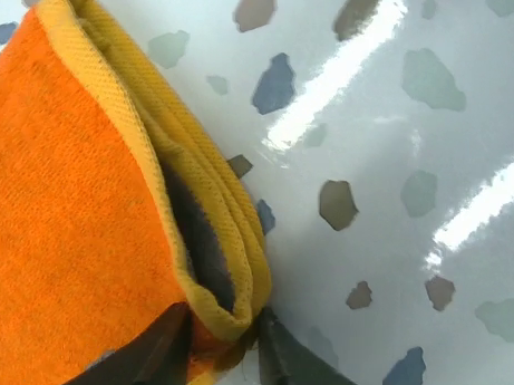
Side of the towel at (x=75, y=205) with respect to the end effector: left or right?
=> left
How far should the end effector advance along its axis to be level with the towel in m?
=> 0.024
